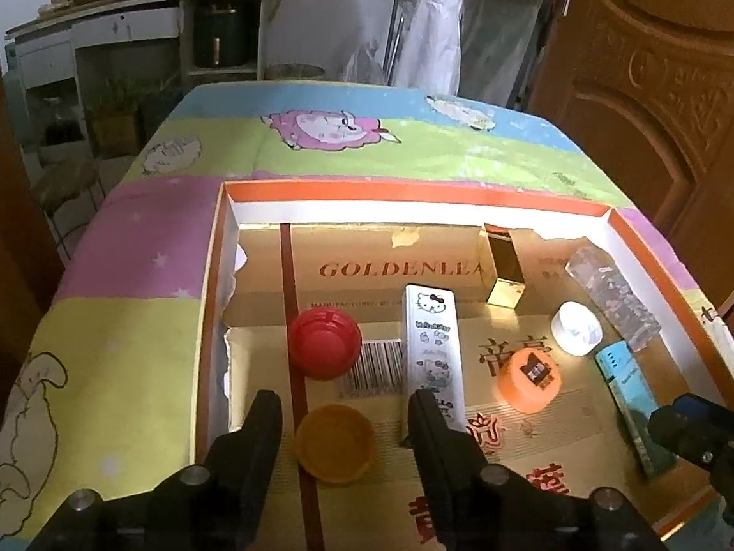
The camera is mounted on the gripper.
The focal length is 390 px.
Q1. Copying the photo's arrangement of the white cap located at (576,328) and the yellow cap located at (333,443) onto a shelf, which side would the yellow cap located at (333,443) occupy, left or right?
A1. left

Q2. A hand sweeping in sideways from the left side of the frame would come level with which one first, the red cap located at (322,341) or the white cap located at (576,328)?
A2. the red cap

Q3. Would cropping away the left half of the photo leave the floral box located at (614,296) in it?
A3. yes

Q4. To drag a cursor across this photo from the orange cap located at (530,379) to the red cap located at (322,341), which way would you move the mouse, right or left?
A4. left

